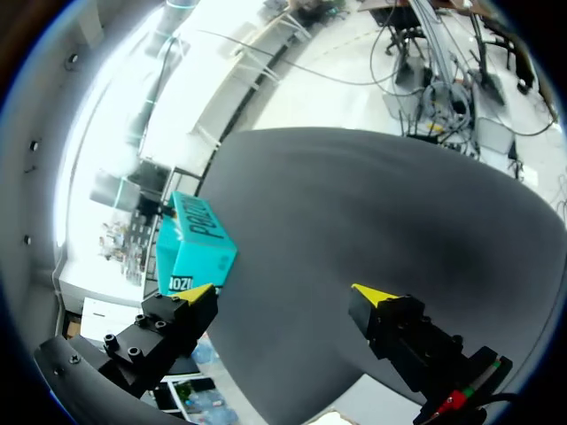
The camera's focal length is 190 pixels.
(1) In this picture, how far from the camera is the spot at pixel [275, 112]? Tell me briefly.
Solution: 2.10 meters, roughly.
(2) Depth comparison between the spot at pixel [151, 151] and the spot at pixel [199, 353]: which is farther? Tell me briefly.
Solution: The spot at pixel [151, 151] is the more distant one.
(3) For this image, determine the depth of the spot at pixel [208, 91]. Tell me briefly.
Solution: Depth: 2.33 meters.
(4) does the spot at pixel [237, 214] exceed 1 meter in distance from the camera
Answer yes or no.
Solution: no
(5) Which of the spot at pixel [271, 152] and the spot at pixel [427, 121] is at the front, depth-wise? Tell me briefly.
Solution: Looks like the spot at pixel [271, 152].
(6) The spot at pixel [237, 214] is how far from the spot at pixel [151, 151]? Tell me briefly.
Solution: That's roughly 2.66 meters.
